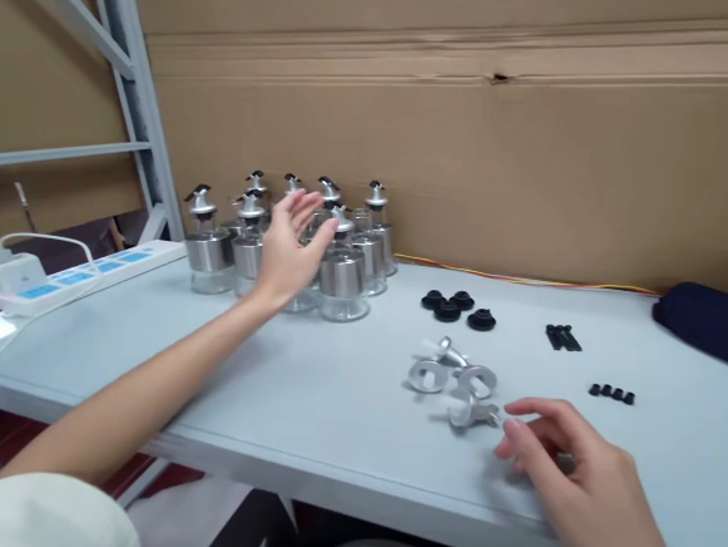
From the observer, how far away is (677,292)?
18.19 inches

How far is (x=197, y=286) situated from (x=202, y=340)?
0.261 metres

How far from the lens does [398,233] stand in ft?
2.056

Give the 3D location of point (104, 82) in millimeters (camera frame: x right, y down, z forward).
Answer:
(-396, -384, 566)

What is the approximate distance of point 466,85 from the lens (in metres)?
0.450

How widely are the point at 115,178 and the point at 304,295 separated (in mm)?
432

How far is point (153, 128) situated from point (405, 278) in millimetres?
510

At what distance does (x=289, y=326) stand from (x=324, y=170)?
1.095 ft

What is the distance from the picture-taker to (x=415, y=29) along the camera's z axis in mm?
437

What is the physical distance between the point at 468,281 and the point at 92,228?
3.917 ft

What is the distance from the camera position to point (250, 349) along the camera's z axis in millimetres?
454

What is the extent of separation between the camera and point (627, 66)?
1.247 ft

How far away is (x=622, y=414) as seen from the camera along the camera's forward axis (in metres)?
0.363

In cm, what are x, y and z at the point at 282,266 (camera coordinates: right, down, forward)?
(-7.1, -1.1, 36.3)

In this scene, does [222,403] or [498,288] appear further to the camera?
[498,288]

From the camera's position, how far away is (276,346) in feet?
1.496

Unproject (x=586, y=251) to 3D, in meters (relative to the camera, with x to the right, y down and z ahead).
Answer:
(0.311, -0.042, 0.534)

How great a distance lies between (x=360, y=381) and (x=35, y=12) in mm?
697

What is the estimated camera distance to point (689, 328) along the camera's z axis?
0.437 metres
